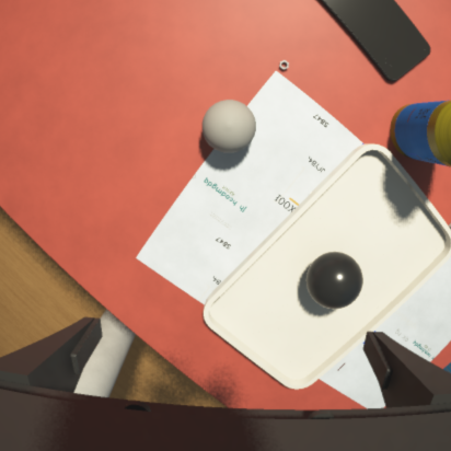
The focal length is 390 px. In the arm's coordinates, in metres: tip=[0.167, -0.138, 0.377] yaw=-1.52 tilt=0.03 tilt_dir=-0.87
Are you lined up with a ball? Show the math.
Ball: pixel (229, 126)
Spot straight below the gripper: (232, 183)
Gap right in the image ≈ -0.007 m
Gap up in the image ≈ 0.064 m
Image right, in the arm's axes = (cos(yaw), sin(yaw)) = (cos(-1.52), sin(-1.52)) = (0.051, -0.999)
Image up, in the arm's axes = (-sin(yaw), cos(yaw)) = (0.999, 0.051)
Move = gap right × image right + gap up × image up = -0.007 × (0.051, -0.999) + 0.064 × (0.999, 0.051) = (0.064, 0.010) m
Target = tip + move = (0.167, -0.138) + (0.064, 0.010) = (0.231, -0.128) m
Distance to move = √(0.064² + 0.010²) = 0.065 m
Lined up (within 0.02 m)? 0.065 ≥ 0.02, so no
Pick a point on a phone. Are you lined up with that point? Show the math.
Phone: pixel (371, 20)
Spot straight below the gripper: (232, 183)
Gap right in the image ≈ 0.147 m
Gap up in the image ≈ 0.209 m
Image right, in the arm's axes = (cos(yaw), sin(yaw)) = (cos(-1.52), sin(-1.52)) = (0.051, -0.999)
Image up, in the arm's axes = (-sin(yaw), cos(yaw)) = (0.999, 0.051)
Move = gap right × image right + gap up × image up = 0.147 × (0.051, -0.999) + 0.209 × (0.999, 0.051) = (0.216, -0.136) m
Target = tip + move = (0.167, -0.138) + (0.216, -0.136) = (0.383, -0.274) m
Distance to move = √(0.216² + (-0.136)²) = 0.255 m
Lined up (within 0.02 m)? 0.255 ≥ 0.02, so no
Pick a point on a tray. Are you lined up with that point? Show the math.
Tray: pixel (351, 222)
Spot straight below the gripper: (232, 183)
Gap right in the image ≈ 0.144 m
Gap up in the image ≈ -0.036 m
Image right, in the arm's axes = (cos(yaw), sin(yaw)) = (cos(-1.52), sin(-1.52)) = (0.051, -0.999)
Image up, in the arm's axes = (-sin(yaw), cos(yaw)) = (0.999, 0.051)
Move = gap right × image right + gap up × image up = 0.144 × (0.051, -0.999) + (-0.036) × (0.999, 0.051) = (-0.029, -0.146) m
Target = tip + move = (0.167, -0.138) + (-0.029, -0.146) = (0.138, -0.284) m
Distance to move = √((-0.029)² + (-0.146)²) = 0.149 m
Lined up (within 0.02 m)? 0.149 ≥ 0.02, so no
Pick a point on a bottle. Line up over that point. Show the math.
Bottle: pixel (447, 133)
Spot straight below the gripper: (232, 183)
Gap right in the image ≈ 0.188 m
Gap up in the image ≈ 0.081 m
Image right, in the arm's axes = (cos(yaw), sin(yaw)) = (cos(-1.52), sin(-1.52)) = (0.051, -0.999)
Image up, in the arm's axes = (-sin(yaw), cos(yaw)) = (0.999, 0.051)
Move = gap right × image right + gap up × image up = 0.188 × (0.051, -0.999) + 0.081 × (0.999, 0.051) = (0.091, -0.184) m
Target = tip + move = (0.167, -0.138) + (0.091, -0.184) = (0.258, -0.322) m
Distance to move = √(0.091² + (-0.184)²) = 0.205 m
Lined up already (within 0.02 m)? 0.205 ≥ 0.02, so no
